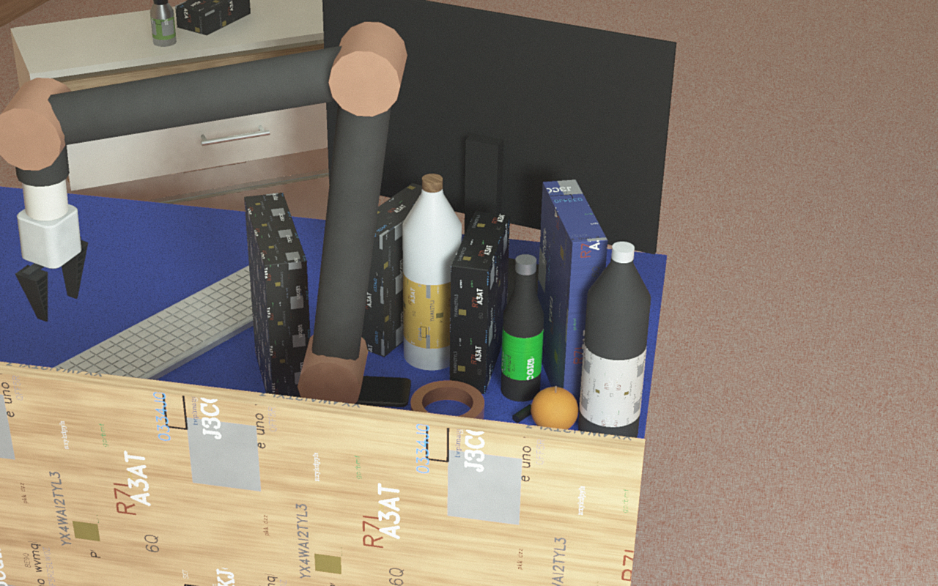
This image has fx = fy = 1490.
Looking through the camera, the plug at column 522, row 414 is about 2.19m away.
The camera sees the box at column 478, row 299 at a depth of 2.16m.
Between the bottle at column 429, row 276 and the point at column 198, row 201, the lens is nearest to the bottle at column 429, row 276.
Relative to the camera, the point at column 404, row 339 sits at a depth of 2.30m.
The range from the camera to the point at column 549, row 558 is 1.54m.
